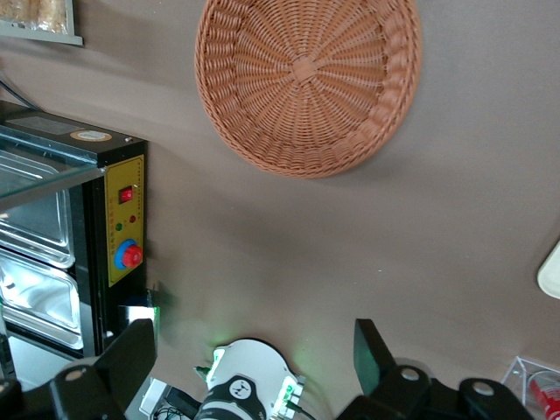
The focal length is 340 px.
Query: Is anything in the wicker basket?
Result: No, the wicker basket is empty.
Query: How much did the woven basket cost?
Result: Can't tell from the photo.
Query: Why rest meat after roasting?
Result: Resting helps the meat hold on to its juices when it is cut.
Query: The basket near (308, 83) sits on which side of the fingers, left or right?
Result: right
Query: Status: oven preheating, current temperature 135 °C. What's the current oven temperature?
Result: 135 °C
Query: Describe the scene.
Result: A round woven basket sits on a plain grey-brown surface. To the left is a black machine with a yellow control panel, a red knob-like button and shiny metal trays. Dark gripper parts and a white device show at the bottom edge, with part of a clear container at the lower right.
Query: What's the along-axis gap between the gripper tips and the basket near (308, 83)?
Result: 352 millimetres
